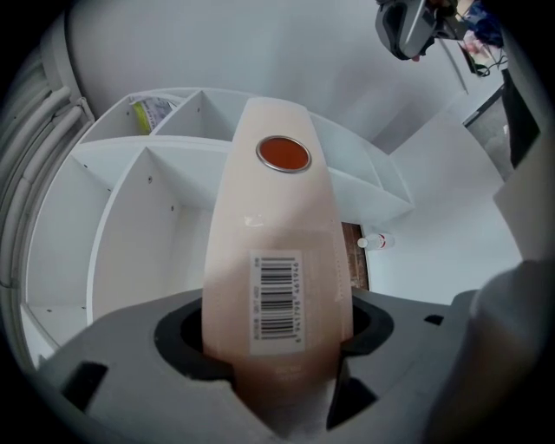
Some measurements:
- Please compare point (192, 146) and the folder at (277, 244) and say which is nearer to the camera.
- The folder at (277, 244) is nearer.
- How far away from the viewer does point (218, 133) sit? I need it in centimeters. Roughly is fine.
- 41 cm.
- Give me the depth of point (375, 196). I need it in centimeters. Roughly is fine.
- It's 32 cm away.
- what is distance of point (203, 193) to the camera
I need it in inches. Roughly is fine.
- It's roughly 11 in from the lens.
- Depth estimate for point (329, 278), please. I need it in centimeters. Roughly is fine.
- Around 8 cm.
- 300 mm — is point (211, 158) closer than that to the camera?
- Yes.
